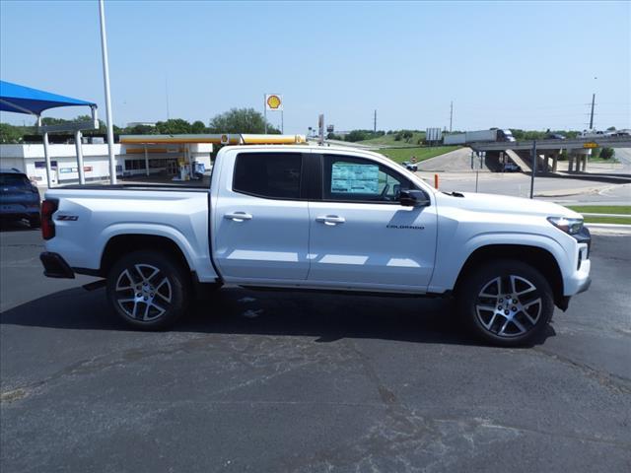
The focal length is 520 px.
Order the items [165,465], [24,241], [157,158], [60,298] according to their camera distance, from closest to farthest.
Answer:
[165,465] → [60,298] → [24,241] → [157,158]

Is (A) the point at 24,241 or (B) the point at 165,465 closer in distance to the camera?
(B) the point at 165,465

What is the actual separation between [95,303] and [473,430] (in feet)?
15.6

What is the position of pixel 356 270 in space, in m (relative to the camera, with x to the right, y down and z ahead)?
(0.38, 0.32, 4.85)

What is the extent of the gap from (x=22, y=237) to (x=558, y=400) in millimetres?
11439

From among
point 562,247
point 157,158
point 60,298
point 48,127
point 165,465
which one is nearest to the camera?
point 165,465

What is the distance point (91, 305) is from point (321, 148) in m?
3.43

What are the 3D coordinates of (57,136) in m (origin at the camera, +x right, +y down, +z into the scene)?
(-27.85, -10.81, 55.72)

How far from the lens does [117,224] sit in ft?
16.6

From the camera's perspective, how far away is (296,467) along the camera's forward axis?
300 centimetres

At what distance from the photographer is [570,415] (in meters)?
3.58

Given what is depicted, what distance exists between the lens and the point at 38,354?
475 centimetres

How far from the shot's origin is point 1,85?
540 inches

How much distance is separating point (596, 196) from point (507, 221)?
3559 centimetres

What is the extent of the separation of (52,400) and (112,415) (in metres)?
0.60

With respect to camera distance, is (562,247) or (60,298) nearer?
(562,247)

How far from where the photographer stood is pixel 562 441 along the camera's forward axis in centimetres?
326

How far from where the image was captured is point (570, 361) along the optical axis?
4527 millimetres

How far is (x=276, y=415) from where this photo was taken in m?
3.57

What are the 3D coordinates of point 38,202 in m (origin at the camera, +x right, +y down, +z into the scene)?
(-6.75, -0.83, 12.59)

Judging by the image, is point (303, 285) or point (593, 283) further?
point (593, 283)

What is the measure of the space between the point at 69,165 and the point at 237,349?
1456 inches

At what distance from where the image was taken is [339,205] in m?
4.84
